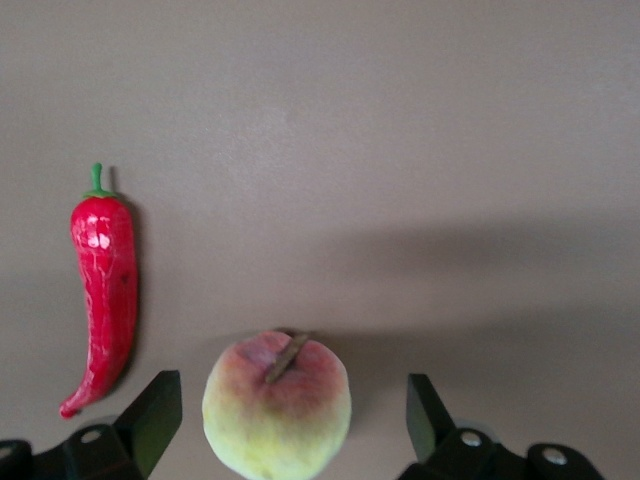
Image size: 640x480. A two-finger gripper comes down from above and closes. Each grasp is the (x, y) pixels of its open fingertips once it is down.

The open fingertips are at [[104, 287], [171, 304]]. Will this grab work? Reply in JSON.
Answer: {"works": false, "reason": "finger_hits_object"}

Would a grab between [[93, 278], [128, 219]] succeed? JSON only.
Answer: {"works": false, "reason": "too_narrow"}

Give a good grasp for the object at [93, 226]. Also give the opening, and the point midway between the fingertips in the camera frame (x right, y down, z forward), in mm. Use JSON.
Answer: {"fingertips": [[83, 296], [149, 312]], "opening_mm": 49, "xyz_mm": [-139, 42, 258]}

